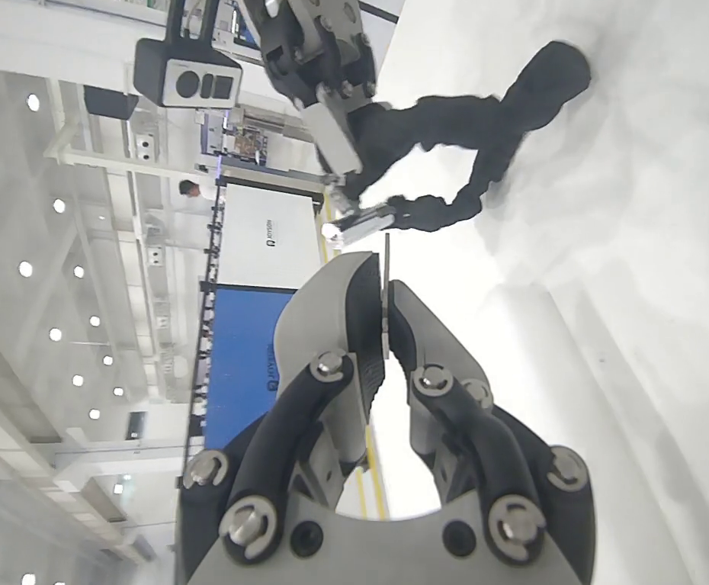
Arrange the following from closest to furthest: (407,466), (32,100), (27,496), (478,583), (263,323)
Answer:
(478,583) → (407,466) → (263,323) → (32,100) → (27,496)

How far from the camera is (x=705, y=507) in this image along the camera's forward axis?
0.158 metres

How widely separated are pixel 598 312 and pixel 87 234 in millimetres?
6642

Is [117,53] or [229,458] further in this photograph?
[117,53]

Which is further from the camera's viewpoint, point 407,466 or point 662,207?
point 407,466

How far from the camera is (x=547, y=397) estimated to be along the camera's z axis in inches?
8.08

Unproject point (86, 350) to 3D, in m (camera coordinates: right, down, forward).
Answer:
(-4.191, 0.902, 5.863)

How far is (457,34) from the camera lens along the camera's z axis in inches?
16.13

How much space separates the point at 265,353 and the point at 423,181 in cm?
270.7

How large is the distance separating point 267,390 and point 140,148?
12.817 ft

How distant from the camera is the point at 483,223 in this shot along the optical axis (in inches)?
13.47

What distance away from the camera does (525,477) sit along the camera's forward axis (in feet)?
0.215

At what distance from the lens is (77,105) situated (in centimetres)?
434.4

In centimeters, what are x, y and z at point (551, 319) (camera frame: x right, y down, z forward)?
(13.8, 1.9, 24.4)

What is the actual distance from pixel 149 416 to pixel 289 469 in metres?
6.924

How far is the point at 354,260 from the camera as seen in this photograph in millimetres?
126

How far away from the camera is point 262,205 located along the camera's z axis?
3.695m

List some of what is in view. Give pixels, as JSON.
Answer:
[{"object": "thin metal key", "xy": [386, 269]}]
